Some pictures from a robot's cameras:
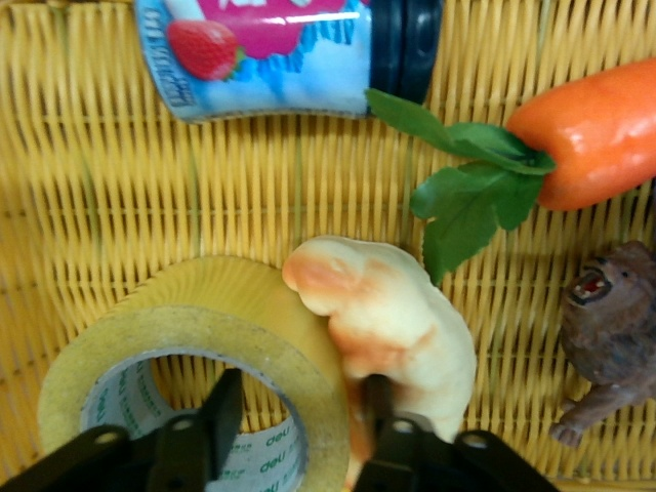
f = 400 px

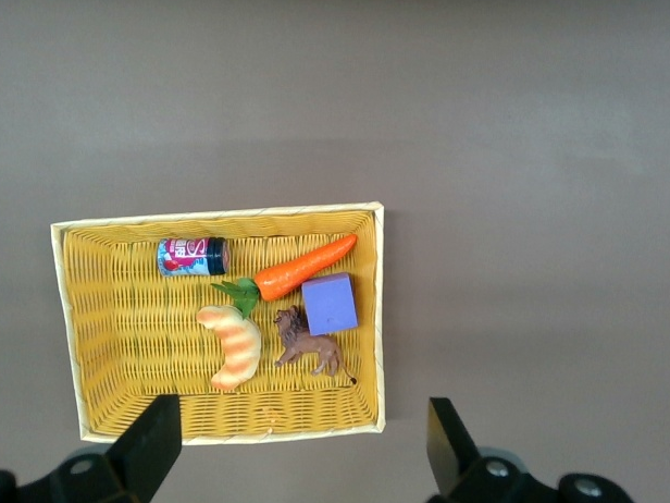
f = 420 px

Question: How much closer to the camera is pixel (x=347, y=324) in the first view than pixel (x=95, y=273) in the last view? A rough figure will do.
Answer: 394 millimetres

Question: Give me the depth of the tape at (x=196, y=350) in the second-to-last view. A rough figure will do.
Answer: 125 millimetres

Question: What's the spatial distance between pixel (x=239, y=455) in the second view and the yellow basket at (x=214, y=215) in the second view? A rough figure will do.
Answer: 353 millimetres

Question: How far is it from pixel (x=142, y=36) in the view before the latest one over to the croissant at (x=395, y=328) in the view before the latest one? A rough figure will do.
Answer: 115 millimetres

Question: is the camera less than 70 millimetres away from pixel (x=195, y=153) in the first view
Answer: nope

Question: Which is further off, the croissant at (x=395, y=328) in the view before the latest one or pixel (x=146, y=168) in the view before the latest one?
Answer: pixel (x=146, y=168) in the view before the latest one

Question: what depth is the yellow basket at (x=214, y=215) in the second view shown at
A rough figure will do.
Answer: 488 millimetres

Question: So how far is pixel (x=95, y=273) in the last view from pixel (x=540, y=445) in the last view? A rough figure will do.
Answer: 663 millimetres

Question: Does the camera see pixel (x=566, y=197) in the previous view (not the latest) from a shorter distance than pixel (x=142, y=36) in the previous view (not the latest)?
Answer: nope

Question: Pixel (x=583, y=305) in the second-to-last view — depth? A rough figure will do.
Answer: 143 millimetres

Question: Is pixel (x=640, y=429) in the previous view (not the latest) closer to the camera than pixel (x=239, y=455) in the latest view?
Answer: yep

